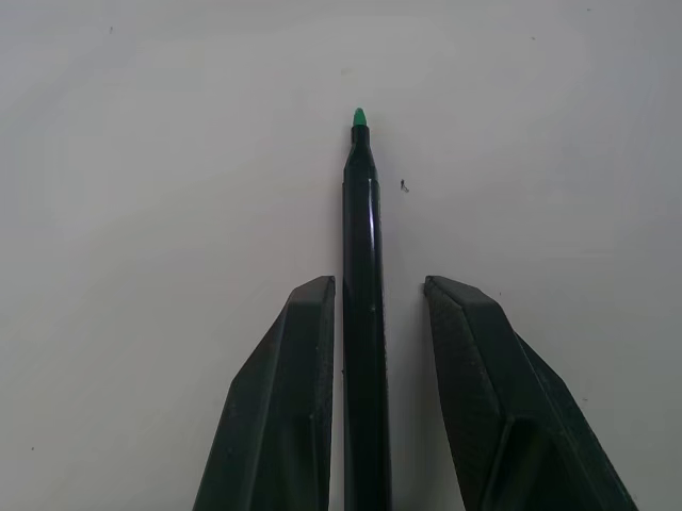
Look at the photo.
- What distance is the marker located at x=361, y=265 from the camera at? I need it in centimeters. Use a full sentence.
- The estimated depth of the marker located at x=361, y=265 from the camera is 9.5 cm.
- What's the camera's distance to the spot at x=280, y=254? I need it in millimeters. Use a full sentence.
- The spot at x=280, y=254 lies at roughly 111 mm from the camera.
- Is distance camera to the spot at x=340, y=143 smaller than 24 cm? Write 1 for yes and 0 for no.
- 1
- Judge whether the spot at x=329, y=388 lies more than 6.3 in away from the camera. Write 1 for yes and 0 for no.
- 0
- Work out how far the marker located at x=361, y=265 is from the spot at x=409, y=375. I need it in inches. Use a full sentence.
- Taking depth into account, the marker located at x=361, y=265 and the spot at x=409, y=375 are 1.1 in apart.
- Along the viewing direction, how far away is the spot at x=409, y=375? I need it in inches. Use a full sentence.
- From where the picture was taken, the spot at x=409, y=375 is about 3.9 in away.
